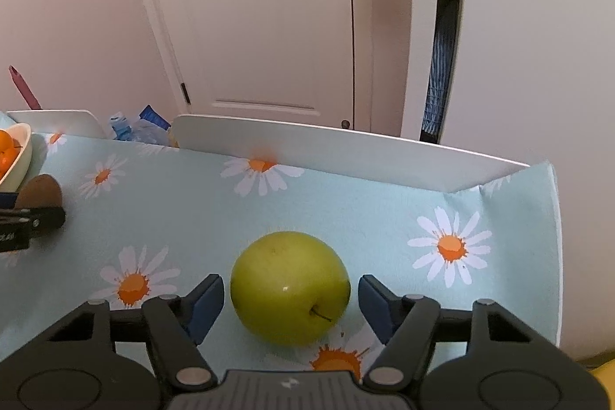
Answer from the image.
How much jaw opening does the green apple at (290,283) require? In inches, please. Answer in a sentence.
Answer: I'd estimate 1.9 inches.
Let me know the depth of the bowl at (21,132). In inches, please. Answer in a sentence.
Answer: It's 12.4 inches away.
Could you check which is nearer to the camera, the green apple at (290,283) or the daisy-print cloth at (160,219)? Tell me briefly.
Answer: the green apple
